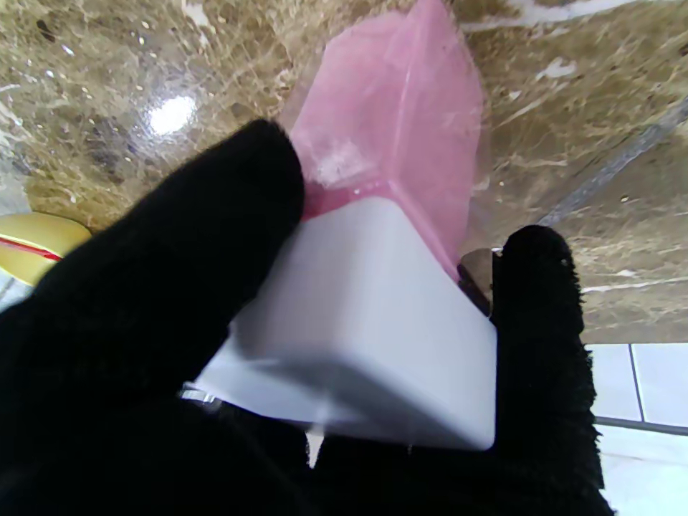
In terms of distance to the camera, between the spot at (646, 489) and the spot at (494, 136) the larger belongs to the spot at (646, 489).
The spot at (676, 175) has a depth from the camera of 0.179 meters.
The distance from the camera to the spot at (681, 74) is 0.144 meters.
From the look of it, the spot at (217, 33) is 0.166 meters from the camera.
Straight-line distance, the spot at (646, 489) to the spot at (494, 136): 0.364 meters.
